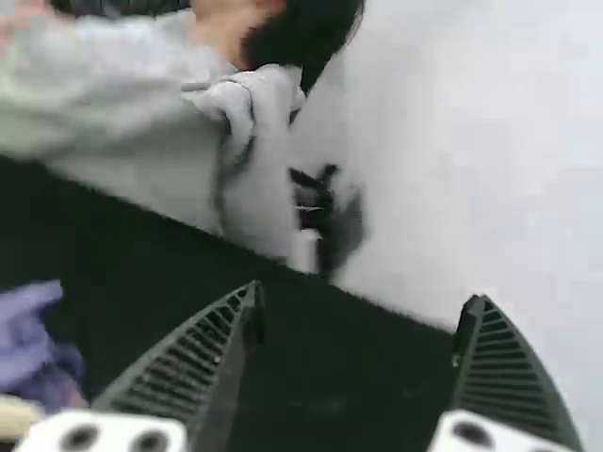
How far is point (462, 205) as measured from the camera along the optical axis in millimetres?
860

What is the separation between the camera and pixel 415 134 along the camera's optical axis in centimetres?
100.6

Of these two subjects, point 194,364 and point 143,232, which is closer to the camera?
point 194,364

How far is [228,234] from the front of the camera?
0.61m

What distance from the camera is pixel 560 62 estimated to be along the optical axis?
73.1cm

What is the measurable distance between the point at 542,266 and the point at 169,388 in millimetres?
703

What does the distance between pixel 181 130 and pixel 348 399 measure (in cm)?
36.6

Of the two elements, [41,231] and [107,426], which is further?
[41,231]

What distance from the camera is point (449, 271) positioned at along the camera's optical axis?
2.784 ft

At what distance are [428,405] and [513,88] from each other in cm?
61.7

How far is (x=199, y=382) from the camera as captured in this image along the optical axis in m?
0.09

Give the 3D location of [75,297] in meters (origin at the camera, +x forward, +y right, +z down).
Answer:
(0.435, -0.224, 0.078)

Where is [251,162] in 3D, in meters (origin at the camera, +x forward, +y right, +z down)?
(0.558, -0.060, -0.076)

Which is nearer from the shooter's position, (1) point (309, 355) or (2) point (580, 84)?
(1) point (309, 355)

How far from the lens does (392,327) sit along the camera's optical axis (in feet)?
1.84

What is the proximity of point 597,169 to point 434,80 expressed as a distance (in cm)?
45.4

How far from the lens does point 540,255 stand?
66.6 cm

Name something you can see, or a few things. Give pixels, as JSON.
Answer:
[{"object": "pouch", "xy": [29, 338]}]
